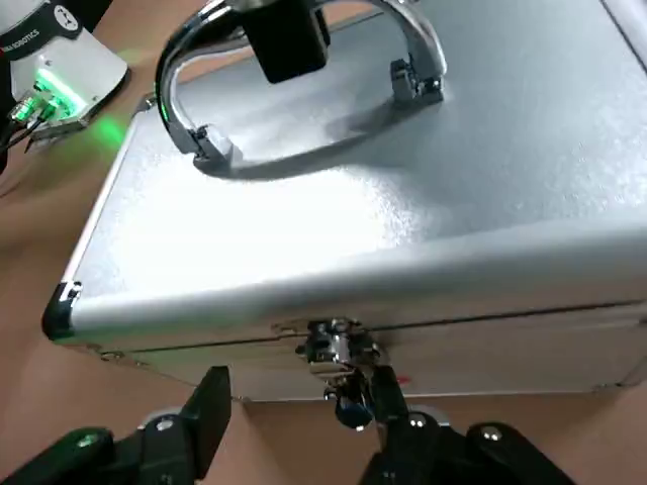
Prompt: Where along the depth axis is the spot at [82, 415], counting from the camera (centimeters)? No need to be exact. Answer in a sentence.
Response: It's roughly 33 cm from the lens.

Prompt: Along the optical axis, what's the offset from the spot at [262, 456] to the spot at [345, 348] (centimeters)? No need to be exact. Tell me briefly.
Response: Roughly -12 cm.

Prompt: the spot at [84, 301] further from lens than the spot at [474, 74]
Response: Yep.

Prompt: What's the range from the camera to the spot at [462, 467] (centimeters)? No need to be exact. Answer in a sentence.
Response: That's 9 cm.

